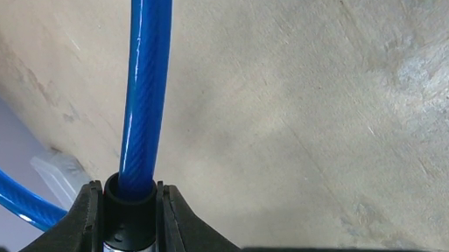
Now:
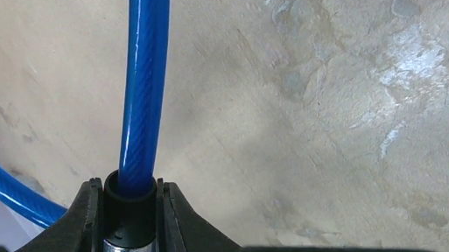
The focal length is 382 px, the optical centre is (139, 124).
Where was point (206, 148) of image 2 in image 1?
[276, 141]
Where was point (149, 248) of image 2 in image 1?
moved
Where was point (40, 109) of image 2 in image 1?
[83, 89]
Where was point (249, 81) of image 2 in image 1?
[347, 67]
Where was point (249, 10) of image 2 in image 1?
out of view
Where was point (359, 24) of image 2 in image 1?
out of view
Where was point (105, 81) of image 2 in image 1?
hidden
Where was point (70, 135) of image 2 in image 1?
[114, 116]
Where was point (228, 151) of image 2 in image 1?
[305, 147]
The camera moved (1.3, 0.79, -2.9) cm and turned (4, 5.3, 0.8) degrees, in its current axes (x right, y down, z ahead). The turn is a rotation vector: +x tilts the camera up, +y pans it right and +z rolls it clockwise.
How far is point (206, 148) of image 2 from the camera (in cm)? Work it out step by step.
Match in image 1: (276, 141)
Lens distortion: small
Without the rotation = (276, 141) rotated by (-4, -5.3, -0.8) degrees = (238, 165)
Parallax in x = 238 - 206 = 32 px
Pixels from centre = 238 - 139 = 99 px
Depth = (focal length × move right - pixels from centre × move ahead) / parallax = (382 × 1.3 - 99 × (-2.9)) / 32 = (496.6 - (-287.1)) / 32 = 783.7 / 32 = 24.5 cm
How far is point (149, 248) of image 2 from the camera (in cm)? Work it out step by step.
Match in image 1: it moved, so can't triangulate
Estimated depth ≈ 14.3 cm
